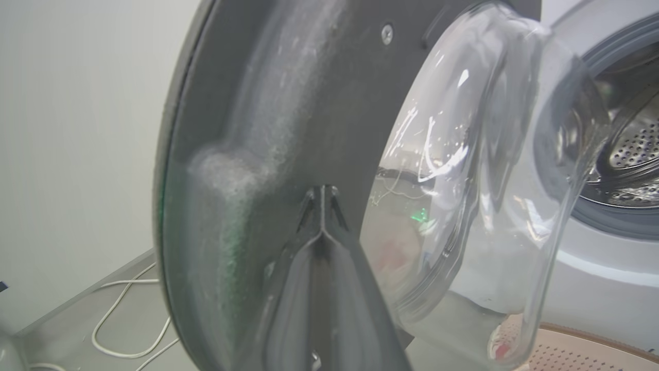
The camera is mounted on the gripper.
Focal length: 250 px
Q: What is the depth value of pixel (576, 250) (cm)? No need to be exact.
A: About 44 cm
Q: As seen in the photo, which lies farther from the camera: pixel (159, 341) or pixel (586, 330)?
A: Pixel (159, 341)
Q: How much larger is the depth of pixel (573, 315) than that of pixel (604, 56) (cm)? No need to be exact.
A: About 15 cm
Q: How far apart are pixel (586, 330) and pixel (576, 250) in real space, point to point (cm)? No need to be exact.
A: About 19 cm
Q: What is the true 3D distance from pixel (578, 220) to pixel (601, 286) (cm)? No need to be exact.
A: About 14 cm
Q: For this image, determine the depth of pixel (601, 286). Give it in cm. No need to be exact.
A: About 43 cm
